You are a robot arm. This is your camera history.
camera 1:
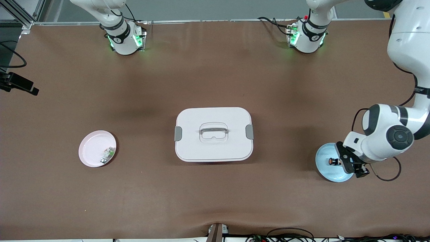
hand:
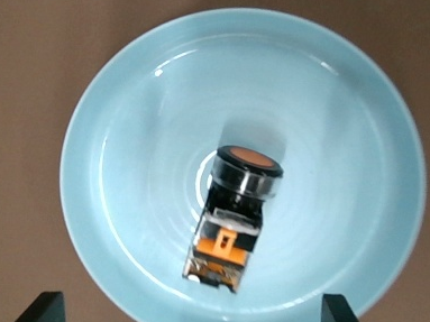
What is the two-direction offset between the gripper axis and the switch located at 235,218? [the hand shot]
Jog 0.7 inches to the right and 1.1 inches up.

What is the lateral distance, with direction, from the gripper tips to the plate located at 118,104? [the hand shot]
For the plate located at 118,104: 1.7 inches to the left.

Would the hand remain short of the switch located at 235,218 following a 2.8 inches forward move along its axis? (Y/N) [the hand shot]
N

